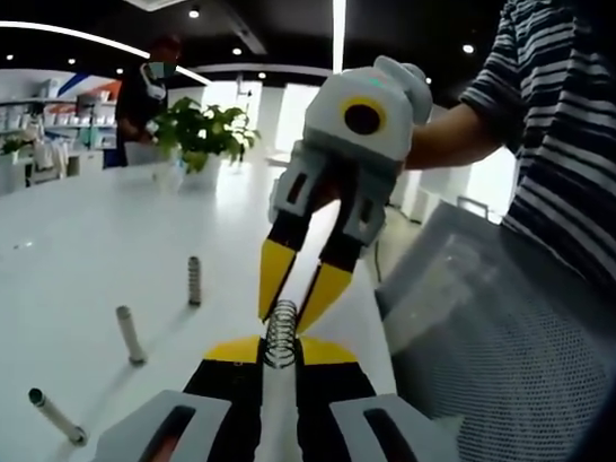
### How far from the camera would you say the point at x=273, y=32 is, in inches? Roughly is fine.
Approximately 115 in.

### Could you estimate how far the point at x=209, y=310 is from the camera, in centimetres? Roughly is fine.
Approximately 23 cm.

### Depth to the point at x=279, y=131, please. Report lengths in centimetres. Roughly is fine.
Approximately 444 cm.

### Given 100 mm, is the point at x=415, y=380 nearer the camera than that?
Nope.

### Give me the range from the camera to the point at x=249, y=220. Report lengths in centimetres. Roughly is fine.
Approximately 54 cm.

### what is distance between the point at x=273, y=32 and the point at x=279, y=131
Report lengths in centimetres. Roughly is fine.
Approximately 202 cm.

